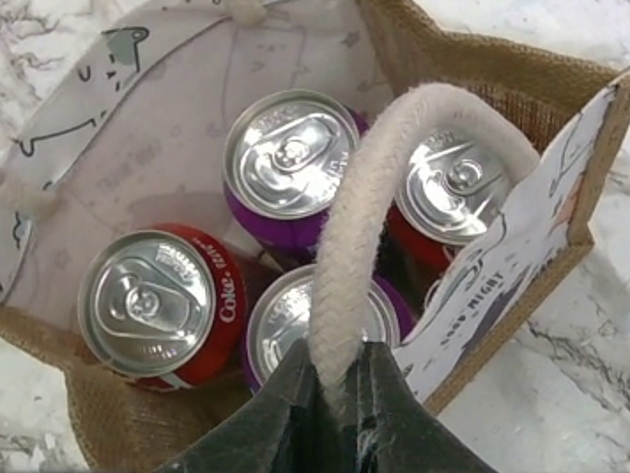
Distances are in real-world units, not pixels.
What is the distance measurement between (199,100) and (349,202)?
0.642 feet

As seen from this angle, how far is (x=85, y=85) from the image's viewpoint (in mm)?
272

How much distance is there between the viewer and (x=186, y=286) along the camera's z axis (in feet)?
0.85

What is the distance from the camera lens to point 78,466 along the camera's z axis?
0.37 meters

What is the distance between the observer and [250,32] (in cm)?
29.2

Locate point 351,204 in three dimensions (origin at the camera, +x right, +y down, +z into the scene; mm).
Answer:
(7, -6, 131)

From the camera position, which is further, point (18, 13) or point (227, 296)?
point (18, 13)

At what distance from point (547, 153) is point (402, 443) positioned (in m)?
0.14

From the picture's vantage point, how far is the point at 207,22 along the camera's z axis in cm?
28.1

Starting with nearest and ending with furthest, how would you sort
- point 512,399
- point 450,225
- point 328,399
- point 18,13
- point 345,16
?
point 328,399
point 450,225
point 345,16
point 512,399
point 18,13

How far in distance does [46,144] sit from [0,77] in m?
0.22

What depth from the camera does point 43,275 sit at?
0.28 m

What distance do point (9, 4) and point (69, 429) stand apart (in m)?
0.28

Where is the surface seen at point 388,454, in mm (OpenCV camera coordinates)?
(9, 26, 83)

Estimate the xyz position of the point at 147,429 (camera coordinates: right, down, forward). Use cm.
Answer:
(-5.8, 6.8, 24.6)

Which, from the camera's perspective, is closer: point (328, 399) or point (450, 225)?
point (328, 399)

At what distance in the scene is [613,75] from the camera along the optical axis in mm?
208

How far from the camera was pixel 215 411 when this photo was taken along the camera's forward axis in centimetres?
29.0

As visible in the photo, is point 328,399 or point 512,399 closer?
point 328,399

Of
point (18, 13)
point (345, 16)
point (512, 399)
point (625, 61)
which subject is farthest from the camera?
point (18, 13)

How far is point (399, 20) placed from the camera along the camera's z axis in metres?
0.26

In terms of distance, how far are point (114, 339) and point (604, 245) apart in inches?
9.49

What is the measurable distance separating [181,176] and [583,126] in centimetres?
18.4
